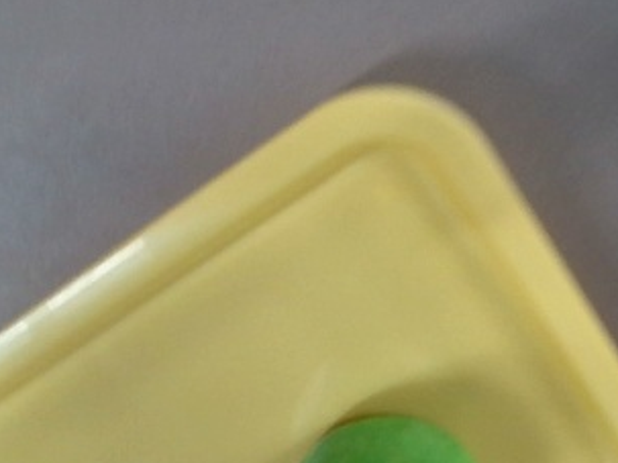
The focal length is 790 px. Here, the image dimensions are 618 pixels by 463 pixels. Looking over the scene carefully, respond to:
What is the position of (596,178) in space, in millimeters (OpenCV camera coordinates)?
(98, -18, 263)

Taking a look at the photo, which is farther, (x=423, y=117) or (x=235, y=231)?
(x=235, y=231)

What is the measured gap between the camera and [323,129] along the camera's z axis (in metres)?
0.232

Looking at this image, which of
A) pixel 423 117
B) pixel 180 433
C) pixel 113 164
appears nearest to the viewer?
pixel 423 117

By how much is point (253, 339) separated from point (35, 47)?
0.121 meters

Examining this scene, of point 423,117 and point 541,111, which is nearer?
point 423,117

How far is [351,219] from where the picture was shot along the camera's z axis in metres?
0.271

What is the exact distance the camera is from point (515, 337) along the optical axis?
27.9 cm

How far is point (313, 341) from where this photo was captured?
0.287 m

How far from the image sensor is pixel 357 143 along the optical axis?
0.765 feet

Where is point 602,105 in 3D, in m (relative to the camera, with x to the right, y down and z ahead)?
(0.097, -0.042, 0.256)

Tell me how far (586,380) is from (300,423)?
10.9 centimetres

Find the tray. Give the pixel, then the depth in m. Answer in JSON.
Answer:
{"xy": [433, 178], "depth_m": 0.252}

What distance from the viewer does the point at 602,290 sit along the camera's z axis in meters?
0.275

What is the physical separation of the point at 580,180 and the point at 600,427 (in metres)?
0.095

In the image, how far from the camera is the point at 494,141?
0.262 m

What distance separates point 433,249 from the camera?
27.1 centimetres

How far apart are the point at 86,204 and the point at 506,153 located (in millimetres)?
145
